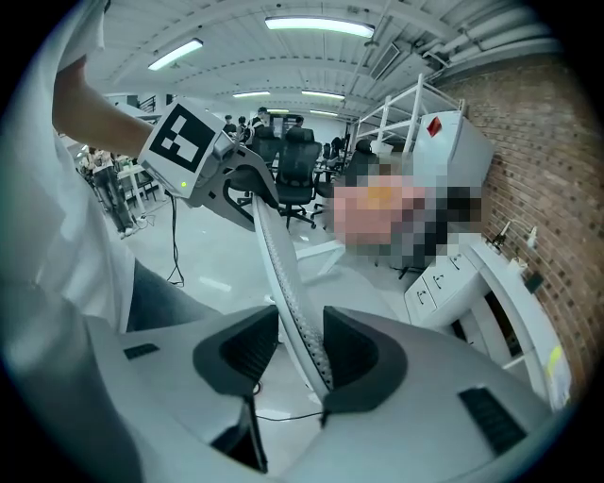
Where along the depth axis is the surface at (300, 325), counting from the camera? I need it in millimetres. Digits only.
93
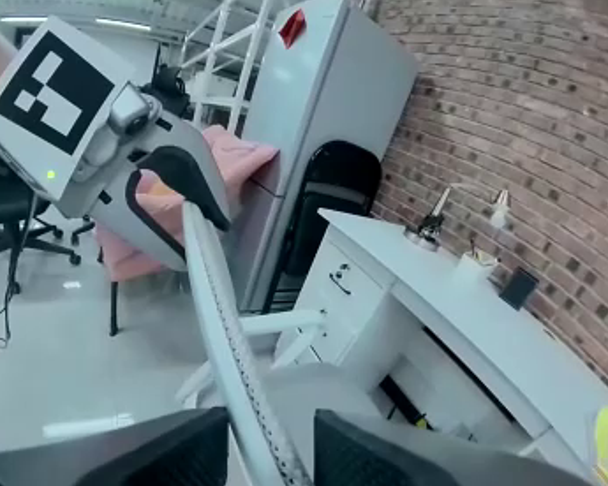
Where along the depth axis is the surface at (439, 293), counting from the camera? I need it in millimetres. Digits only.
648
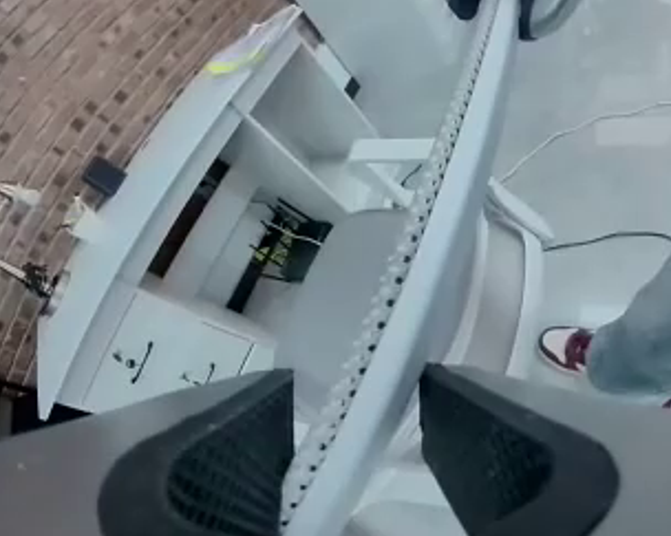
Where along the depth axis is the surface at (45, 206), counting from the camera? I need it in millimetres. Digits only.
923
